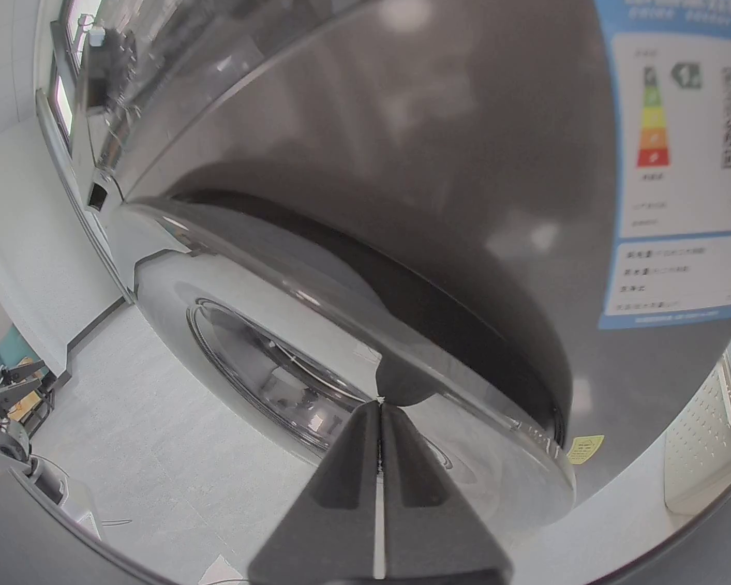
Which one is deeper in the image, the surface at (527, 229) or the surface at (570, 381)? Farther: the surface at (570, 381)
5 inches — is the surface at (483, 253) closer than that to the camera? yep
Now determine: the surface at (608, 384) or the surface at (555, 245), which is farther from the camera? The more distant is the surface at (608, 384).
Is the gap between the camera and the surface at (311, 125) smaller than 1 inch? nope
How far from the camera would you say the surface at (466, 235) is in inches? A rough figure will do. Around 3 inches.
